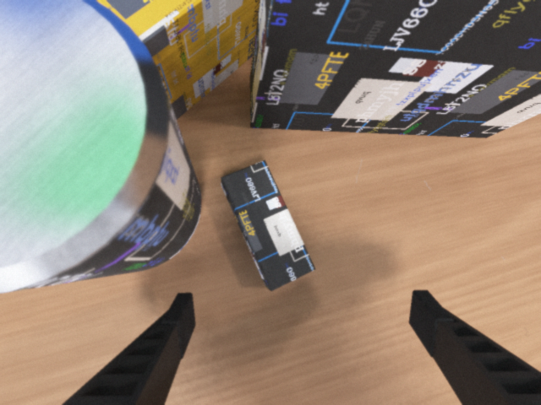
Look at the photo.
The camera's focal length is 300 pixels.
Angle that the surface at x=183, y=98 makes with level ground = 90 deg
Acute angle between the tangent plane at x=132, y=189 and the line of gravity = 45 deg
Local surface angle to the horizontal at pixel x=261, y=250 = 0 deg
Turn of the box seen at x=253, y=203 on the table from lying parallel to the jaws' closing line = 66 deg
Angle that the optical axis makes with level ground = 77 deg
